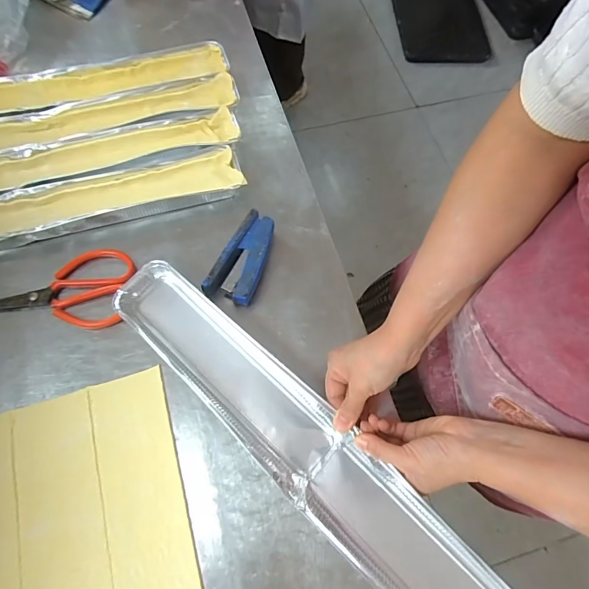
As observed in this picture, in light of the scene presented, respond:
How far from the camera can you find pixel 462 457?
1.118ft

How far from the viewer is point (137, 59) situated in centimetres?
59.4

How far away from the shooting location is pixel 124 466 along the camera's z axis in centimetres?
40.8

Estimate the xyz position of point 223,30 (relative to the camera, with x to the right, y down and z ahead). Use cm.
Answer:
(-11.7, -43.7, 64.9)

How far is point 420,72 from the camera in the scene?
175.5cm

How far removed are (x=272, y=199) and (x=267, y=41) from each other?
41.93 inches

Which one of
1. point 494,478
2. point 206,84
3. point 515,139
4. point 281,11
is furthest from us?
point 281,11

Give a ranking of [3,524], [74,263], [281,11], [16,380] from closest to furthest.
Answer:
[3,524] < [16,380] < [74,263] < [281,11]

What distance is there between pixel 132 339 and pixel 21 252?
19.4cm

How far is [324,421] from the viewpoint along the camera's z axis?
417 mm

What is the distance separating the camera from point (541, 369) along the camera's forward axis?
0.32 meters

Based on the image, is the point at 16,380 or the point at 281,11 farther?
the point at 281,11

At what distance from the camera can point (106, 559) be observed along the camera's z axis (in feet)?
1.25

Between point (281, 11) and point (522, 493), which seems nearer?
point (522, 493)

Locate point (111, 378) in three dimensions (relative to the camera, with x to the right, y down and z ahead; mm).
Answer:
(-207, 95, 441)

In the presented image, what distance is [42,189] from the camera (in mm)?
501

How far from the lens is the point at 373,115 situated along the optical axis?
1646 millimetres

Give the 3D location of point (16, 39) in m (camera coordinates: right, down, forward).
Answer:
(-0.433, -0.397, 0.609)

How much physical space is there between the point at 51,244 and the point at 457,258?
0.48 metres

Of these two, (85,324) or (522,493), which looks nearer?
(522,493)

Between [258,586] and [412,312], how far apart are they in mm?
301

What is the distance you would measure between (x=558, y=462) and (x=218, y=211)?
1.502 ft

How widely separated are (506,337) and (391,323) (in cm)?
9.7
